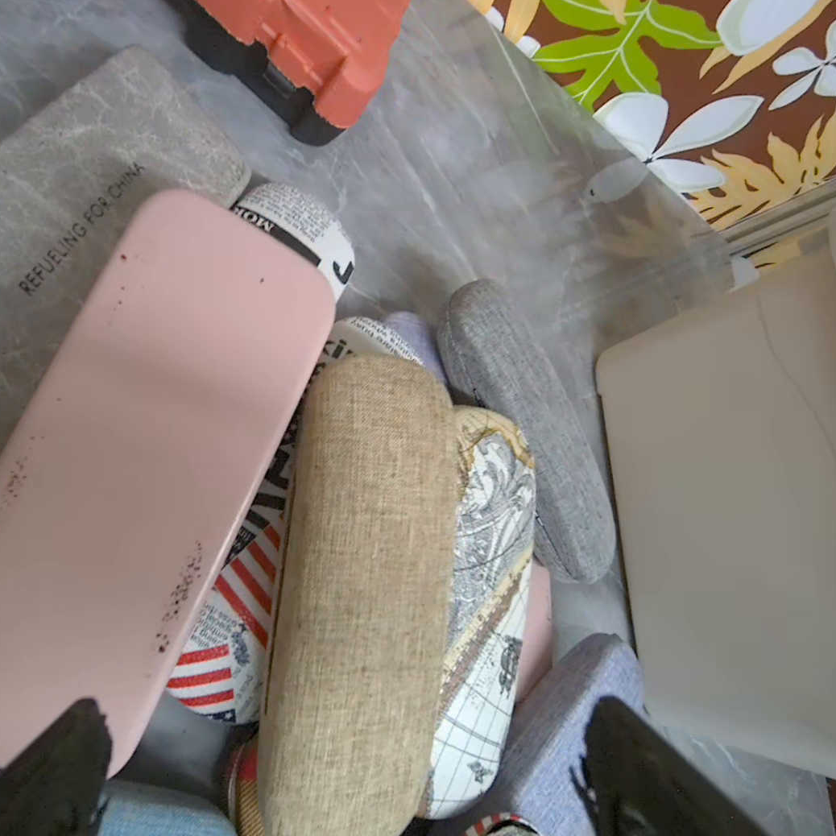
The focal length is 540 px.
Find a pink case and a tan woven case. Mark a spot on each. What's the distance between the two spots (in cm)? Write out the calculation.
Pink case: pixel (118, 464), depth: about 15.6 cm
Tan woven case: pixel (361, 600), depth: about 17.3 cm
Difference in the image plane: about 8.2 cm
Depth difference = 17.3 - 15.6 = 1.7 cm
Straight-line distance = sqrt(difference in the image plane^2 + depth difference^2) = sqrt(8.2^2 + 1.7^2) = 8.4 cm
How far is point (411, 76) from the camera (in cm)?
38.3
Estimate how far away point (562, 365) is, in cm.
42.1
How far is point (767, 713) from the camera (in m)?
0.296
